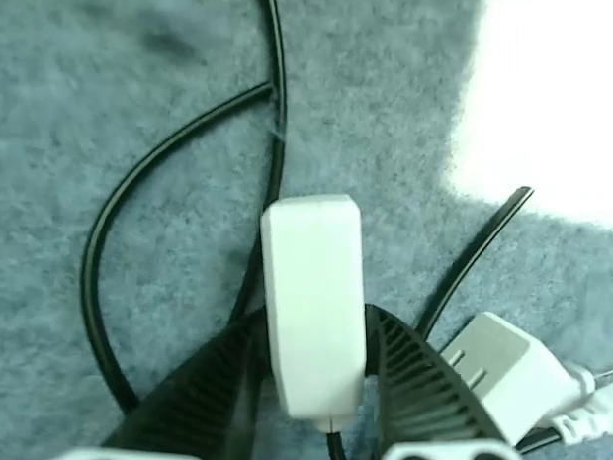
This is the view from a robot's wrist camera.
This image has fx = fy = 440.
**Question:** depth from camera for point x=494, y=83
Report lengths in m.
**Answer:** Close to 0.155 metres.

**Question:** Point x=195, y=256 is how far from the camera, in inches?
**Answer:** About 5.2 inches.

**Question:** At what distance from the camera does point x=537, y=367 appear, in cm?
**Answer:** Maybe 12.9 centimetres.

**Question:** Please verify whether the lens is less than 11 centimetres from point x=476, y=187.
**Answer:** no

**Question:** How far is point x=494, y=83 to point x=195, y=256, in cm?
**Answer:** My estimate is 11.7 centimetres.

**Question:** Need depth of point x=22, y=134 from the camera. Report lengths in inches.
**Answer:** Depth: 4.6 inches.

